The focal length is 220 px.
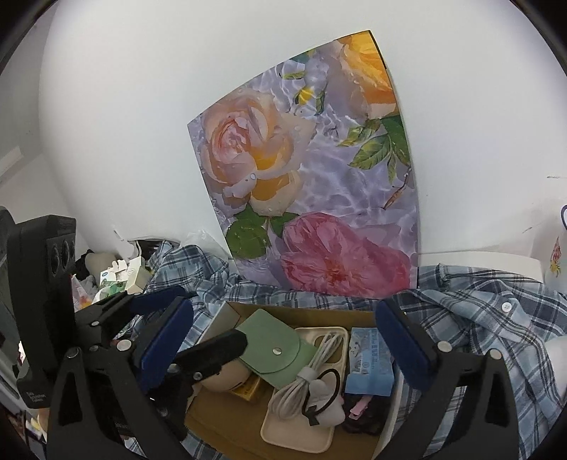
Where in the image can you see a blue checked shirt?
[478,318]

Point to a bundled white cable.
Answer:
(305, 375)

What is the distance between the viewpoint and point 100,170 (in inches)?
22.27

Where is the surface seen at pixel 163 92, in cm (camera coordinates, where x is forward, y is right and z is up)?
(28.3, -21.5, 25.8)

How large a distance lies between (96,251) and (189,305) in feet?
7.432

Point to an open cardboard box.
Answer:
(301, 308)

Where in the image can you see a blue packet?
(369, 357)

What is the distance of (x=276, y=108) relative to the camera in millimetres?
209

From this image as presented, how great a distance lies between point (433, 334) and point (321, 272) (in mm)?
162

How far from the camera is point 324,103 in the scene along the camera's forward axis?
0.180 meters

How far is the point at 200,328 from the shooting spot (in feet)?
1.048

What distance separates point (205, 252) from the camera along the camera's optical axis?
435 millimetres

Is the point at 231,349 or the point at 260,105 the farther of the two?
the point at 260,105

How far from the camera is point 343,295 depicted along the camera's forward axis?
0.275 metres

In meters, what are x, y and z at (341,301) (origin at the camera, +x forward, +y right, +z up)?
(0.265, 0.075, -0.084)

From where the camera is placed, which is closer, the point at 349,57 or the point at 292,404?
the point at 349,57

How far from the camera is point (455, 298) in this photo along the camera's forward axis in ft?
0.555

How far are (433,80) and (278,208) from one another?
0.808ft

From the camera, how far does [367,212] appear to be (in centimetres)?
21.0

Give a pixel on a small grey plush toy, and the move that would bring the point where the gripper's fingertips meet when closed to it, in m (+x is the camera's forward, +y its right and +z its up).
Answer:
[328,410], offset (0.005, 0.036, -0.108)

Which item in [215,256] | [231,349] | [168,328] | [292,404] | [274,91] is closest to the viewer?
[168,328]

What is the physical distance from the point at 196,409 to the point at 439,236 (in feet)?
1.309

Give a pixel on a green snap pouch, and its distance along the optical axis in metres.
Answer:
(276, 350), 0.215 metres
